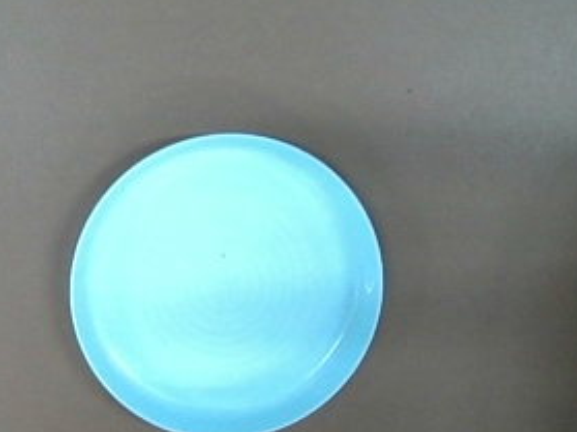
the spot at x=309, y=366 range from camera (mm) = 499
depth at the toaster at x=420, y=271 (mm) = Not visible
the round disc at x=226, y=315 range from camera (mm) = 487
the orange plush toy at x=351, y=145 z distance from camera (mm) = Orange plush toy not found
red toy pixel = No red toy visible
